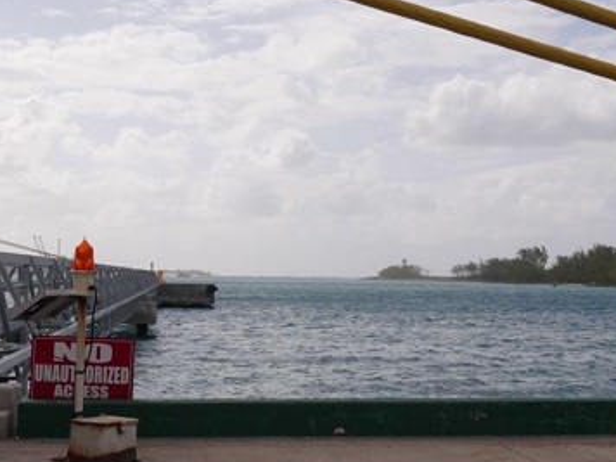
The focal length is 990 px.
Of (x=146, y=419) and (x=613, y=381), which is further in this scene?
(x=613, y=381)

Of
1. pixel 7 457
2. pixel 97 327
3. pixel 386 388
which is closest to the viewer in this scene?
pixel 7 457

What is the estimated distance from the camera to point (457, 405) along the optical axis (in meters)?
11.5

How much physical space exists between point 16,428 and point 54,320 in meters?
14.7

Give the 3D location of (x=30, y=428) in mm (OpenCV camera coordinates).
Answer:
(-3132, 2225, 11070)

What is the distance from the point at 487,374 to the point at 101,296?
2141 cm

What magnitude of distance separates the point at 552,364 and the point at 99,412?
46.8 metres

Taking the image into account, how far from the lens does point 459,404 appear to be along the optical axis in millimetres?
11536

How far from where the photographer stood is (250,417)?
444 inches

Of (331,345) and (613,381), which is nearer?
(613,381)

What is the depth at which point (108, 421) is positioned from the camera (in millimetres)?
9658

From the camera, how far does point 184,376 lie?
140 ft

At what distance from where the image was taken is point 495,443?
11.0m

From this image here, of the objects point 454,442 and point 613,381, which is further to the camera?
point 613,381

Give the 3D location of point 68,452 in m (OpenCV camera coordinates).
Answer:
(-2.42, 2.24, 9.91)

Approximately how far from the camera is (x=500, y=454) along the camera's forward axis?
10.4m

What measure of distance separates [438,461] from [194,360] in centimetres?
4058

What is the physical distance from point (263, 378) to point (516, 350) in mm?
25303

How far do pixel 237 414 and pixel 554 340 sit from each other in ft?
221

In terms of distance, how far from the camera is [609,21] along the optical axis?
8.81 feet

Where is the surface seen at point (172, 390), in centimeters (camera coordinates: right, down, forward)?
(-518, 607, 3748)

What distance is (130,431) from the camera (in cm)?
977

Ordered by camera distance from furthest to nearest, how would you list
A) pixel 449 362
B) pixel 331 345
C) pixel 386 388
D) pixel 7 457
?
1. pixel 331 345
2. pixel 449 362
3. pixel 386 388
4. pixel 7 457
